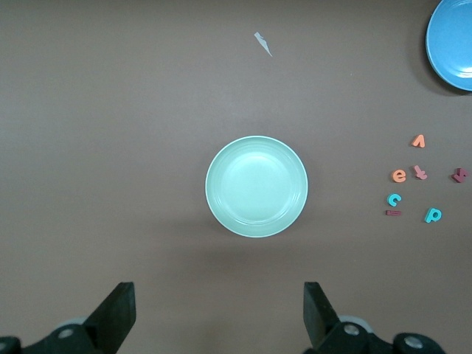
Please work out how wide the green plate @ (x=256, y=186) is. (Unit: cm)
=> roughly 19.8 centimetres
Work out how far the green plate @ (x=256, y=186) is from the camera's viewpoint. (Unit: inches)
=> roughly 22.5 inches
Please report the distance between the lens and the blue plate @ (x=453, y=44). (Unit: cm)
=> roughly 54.1 centimetres
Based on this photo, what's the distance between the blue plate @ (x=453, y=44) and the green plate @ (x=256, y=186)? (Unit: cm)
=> roughly 46.4 centimetres
